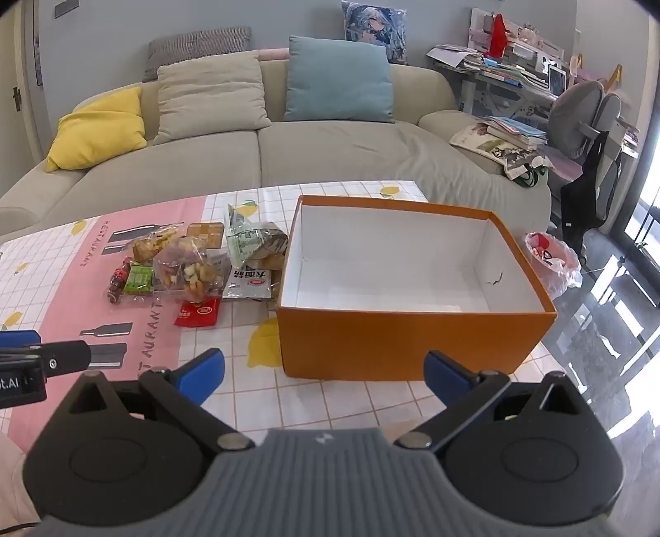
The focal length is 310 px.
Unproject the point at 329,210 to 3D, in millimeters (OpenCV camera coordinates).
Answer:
(4, -95, 420)

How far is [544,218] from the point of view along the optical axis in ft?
3.007

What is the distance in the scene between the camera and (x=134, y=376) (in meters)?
0.313

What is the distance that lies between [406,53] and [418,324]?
158.7 centimetres

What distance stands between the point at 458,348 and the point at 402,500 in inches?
11.06

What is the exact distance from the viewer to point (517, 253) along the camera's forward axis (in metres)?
0.346

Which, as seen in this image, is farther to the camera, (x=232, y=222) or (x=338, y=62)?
(x=338, y=62)

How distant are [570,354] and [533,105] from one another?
1.020m

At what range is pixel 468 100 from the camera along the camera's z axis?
1.297 metres

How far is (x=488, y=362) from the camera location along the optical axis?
12.15 inches

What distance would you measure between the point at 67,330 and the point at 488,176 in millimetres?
1130

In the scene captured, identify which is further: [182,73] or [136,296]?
[182,73]

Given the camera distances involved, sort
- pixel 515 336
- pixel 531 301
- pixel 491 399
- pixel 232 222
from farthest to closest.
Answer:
1. pixel 232 222
2. pixel 531 301
3. pixel 515 336
4. pixel 491 399

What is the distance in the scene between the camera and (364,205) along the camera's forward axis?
0.415 m

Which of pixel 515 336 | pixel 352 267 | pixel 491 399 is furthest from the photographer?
pixel 352 267

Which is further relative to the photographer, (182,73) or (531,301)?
(182,73)

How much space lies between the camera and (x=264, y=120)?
101.2cm

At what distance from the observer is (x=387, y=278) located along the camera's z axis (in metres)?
0.459

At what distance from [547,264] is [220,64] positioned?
1.372 metres

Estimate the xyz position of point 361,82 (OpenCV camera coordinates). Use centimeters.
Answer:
(14.0, -78.6, 105.8)

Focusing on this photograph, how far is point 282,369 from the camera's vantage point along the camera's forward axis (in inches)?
13.40

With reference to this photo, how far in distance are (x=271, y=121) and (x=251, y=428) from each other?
3.790 feet

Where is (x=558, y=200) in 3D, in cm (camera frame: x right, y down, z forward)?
(97.0, -32.9, 99.3)
